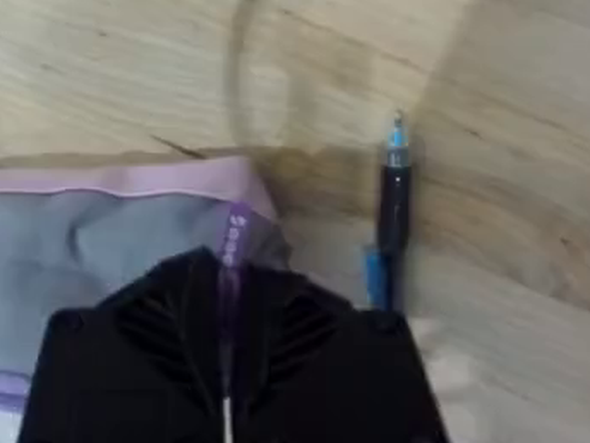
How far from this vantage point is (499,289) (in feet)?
0.823

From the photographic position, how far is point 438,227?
247 mm

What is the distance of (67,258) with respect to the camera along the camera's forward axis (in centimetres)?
21.7

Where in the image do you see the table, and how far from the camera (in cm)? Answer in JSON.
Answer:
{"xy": [559, 81], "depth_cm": 21.8}

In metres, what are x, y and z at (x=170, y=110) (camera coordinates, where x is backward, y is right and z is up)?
(-0.253, -0.051, 0.045)

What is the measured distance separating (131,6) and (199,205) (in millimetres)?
85

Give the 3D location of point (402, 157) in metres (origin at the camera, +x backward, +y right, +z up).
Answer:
(-0.234, 0.038, 0.023)

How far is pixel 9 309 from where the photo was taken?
0.207m

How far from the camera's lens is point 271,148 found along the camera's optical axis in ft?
0.818

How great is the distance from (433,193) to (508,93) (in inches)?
1.71

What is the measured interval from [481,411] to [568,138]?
0.120 meters

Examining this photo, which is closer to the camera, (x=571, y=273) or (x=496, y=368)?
(x=571, y=273)

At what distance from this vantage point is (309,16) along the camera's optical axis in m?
0.227

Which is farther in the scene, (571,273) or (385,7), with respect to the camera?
(571,273)

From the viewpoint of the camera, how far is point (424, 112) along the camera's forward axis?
23.1 cm

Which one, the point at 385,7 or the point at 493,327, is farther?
the point at 493,327

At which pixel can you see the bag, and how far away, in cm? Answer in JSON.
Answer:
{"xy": [35, 277], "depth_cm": 21.4}

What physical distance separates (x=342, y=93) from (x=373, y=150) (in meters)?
0.024

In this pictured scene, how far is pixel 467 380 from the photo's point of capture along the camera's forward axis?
270 mm
